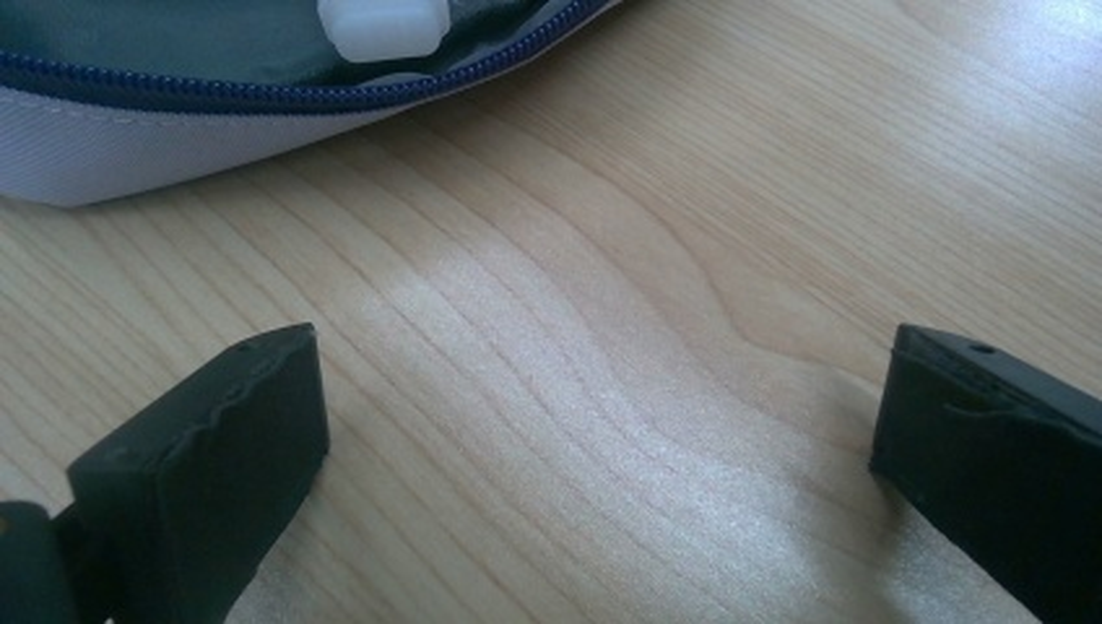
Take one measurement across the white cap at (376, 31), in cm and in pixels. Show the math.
Physical span ≈ 2.3 cm
Edges: (326, 31), (445, 31)
Span in the image = 445 - 326 = 119 px
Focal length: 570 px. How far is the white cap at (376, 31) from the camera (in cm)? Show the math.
Distance = focal length × physical span / span in the image = 570 × 2.3 / 119 = 11.0 cm
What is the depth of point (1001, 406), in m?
0.064
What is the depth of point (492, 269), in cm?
11.1
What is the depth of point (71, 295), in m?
0.109
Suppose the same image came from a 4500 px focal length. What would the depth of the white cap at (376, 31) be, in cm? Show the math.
Distance = focal length × physical span / span in the image = 4500 × 2.3 / 119 = 87.0 cm
